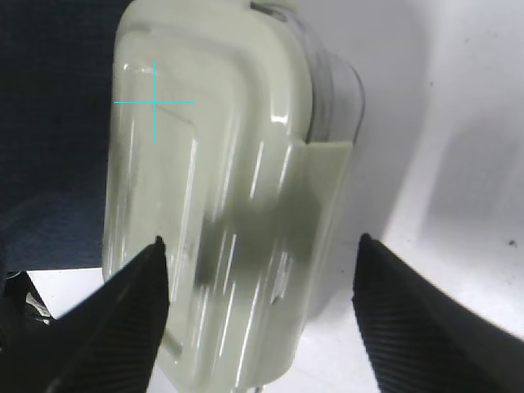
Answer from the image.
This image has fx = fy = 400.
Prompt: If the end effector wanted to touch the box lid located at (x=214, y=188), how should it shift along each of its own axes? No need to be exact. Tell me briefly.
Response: Go 0.01 metres to the left, 0.02 metres up and 0.01 metres forward.

